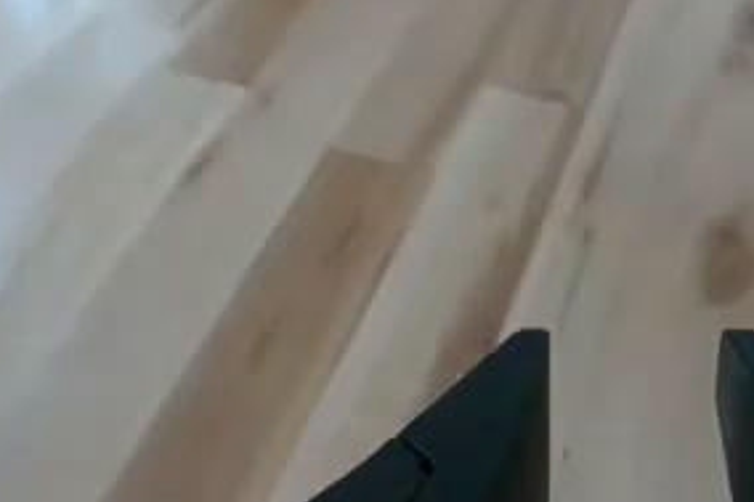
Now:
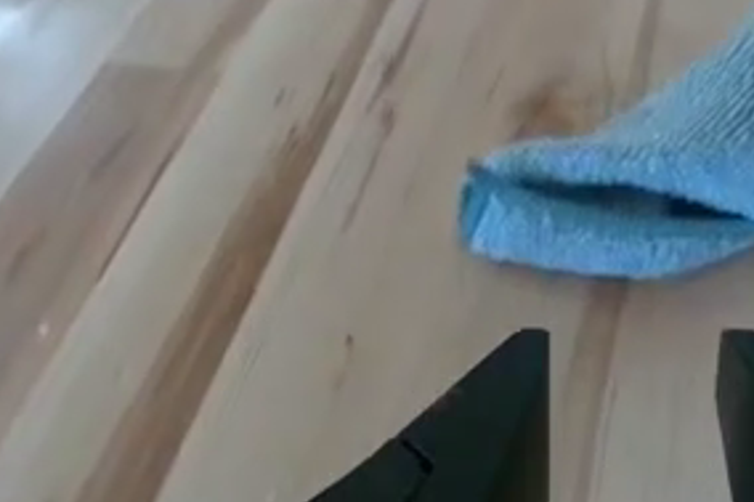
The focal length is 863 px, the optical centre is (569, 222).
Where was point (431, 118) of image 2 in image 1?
[628, 239]
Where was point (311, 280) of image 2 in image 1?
hidden
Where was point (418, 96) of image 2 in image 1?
[615, 215]
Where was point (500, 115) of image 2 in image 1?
[691, 242]
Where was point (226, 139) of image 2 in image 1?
[442, 240]
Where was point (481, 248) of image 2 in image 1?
moved
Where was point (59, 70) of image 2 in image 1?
[286, 153]
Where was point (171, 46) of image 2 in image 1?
[386, 139]
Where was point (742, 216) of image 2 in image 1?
moved
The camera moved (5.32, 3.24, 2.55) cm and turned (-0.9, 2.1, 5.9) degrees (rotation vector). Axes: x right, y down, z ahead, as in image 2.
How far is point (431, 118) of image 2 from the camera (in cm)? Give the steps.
Same point in image 1: (628, 239)
Lens distortion: small
Corrected for the turn = (628, 239) rotated by (0.9, -2.1, -5.9) degrees = (597, 221)
Disparity in x = 597 - 431 = 166 px
Pixels from centre = 597 - 569 = 28 px
Depth = (focal length · move right - pixels from centre · move ahead) / disparity = (863 · 5.32 - 28 · 2.55) / 166 = (4591.16 - 71.4) / 166 = 4519.76 / 166 = 27.2 cm
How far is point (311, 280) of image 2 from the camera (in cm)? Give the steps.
Same point in image 1: hidden, so can't triangulate
Depth ≈ 23.5 cm
